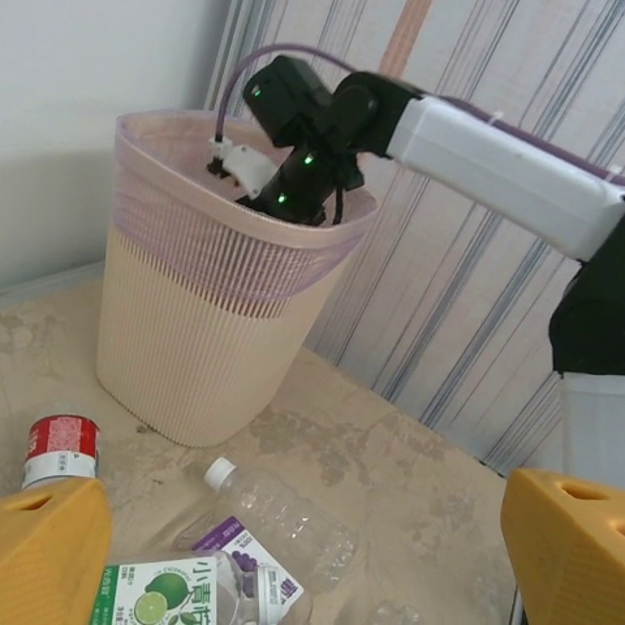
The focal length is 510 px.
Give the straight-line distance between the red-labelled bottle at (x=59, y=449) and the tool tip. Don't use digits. Forty-two centimetres
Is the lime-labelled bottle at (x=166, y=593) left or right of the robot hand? Left
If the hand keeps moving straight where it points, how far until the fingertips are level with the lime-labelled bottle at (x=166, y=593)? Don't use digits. Seventeen centimetres
